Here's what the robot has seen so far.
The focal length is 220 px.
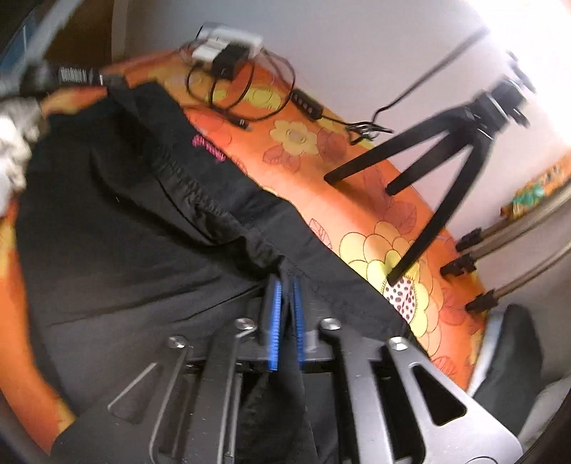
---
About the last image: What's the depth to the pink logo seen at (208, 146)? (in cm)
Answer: 18.1 centimeters
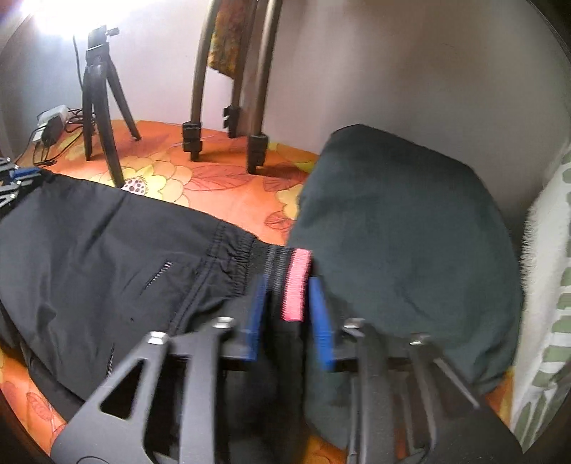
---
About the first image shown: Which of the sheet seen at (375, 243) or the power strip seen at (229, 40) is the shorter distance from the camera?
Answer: the sheet
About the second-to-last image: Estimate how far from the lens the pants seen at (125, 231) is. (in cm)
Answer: 12.1 centimeters
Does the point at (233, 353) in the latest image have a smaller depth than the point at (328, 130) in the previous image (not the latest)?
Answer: yes
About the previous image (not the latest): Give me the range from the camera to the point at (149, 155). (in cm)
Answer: 14.7 centimeters
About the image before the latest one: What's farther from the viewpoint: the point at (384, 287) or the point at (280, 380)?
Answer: the point at (384, 287)
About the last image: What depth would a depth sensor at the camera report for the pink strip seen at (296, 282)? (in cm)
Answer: 12.4 centimeters
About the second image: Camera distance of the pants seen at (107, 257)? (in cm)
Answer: 13.5 centimeters
